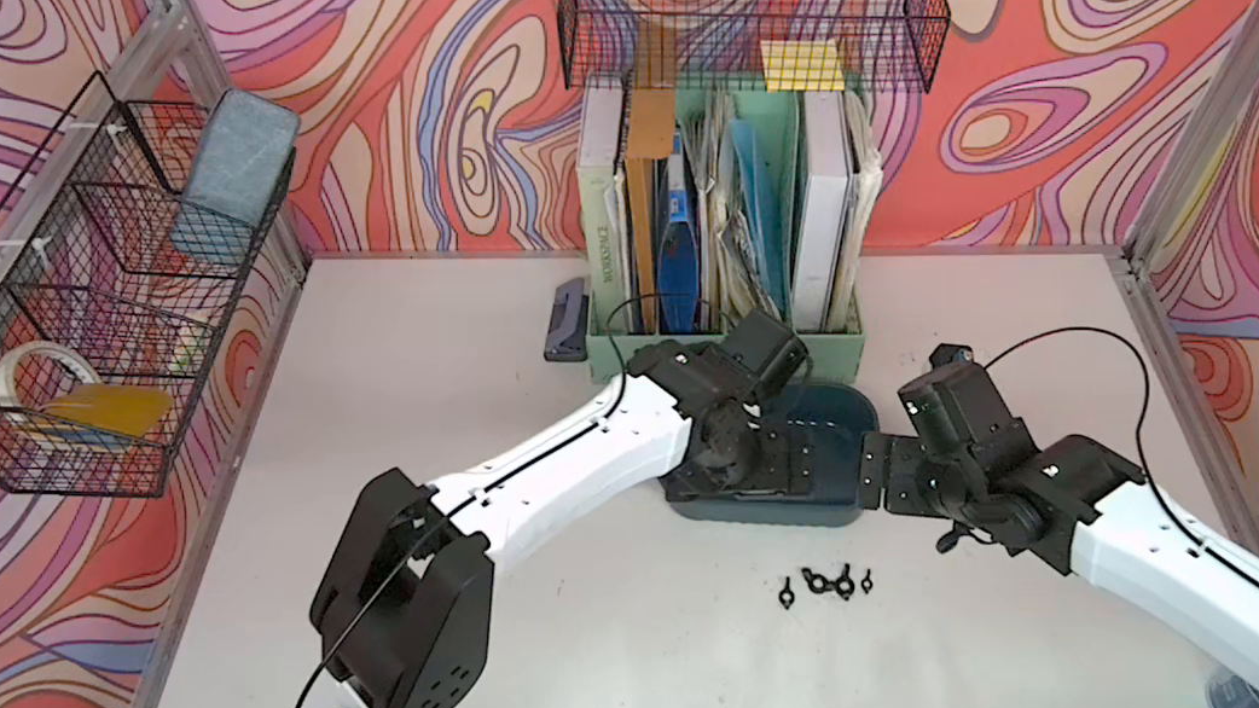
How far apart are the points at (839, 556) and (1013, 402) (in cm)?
37.1
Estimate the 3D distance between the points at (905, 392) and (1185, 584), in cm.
22.1
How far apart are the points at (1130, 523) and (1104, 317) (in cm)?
70.6
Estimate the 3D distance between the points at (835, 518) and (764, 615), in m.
0.134
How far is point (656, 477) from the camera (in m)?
0.608
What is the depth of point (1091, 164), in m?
1.165
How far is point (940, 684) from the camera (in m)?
0.866
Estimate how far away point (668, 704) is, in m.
0.858
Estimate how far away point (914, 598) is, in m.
0.915
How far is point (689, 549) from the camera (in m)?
0.957
